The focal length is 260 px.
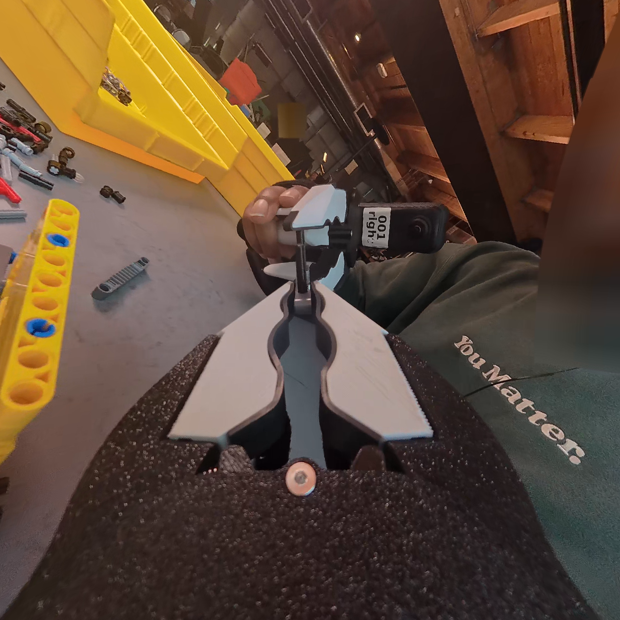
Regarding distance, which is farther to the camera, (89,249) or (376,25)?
(376,25)

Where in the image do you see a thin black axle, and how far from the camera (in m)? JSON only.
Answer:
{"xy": [300, 262], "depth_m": 0.136}

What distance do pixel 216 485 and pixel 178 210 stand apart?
32.5 centimetres

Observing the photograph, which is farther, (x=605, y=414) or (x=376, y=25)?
(x=376, y=25)

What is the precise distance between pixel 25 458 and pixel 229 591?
11.0cm

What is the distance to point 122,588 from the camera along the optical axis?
0.127 feet

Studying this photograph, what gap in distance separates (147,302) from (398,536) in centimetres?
19.7

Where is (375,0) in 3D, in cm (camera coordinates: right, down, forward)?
(72.7, -345.3, 297.1)

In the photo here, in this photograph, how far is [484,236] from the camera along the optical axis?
4536mm

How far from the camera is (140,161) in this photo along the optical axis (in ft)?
0.983

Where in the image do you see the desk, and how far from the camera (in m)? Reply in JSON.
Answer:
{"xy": [170, 235], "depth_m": 0.261}

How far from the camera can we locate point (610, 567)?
0.163m

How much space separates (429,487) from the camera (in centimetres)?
5.1

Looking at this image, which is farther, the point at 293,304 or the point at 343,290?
the point at 343,290

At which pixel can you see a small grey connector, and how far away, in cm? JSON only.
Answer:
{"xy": [302, 304], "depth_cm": 13.4}

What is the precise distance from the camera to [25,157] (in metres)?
0.179

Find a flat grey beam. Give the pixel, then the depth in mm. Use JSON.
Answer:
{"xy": [121, 277], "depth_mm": 173}

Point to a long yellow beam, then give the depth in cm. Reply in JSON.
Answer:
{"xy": [37, 303], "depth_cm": 6.6}

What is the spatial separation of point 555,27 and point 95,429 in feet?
14.407

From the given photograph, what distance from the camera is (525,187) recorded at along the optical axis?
4.024 metres

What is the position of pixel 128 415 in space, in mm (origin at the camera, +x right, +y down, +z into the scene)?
(-47, 27, 68)

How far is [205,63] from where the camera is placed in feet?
11.157
